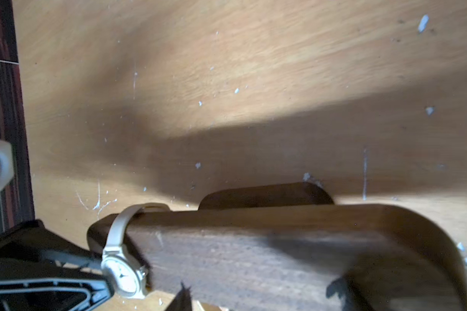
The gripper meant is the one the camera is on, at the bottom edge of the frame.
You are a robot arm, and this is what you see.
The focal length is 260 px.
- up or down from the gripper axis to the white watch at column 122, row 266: down
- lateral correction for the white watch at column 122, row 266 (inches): left by 3.5
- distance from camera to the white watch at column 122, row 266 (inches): 6.4
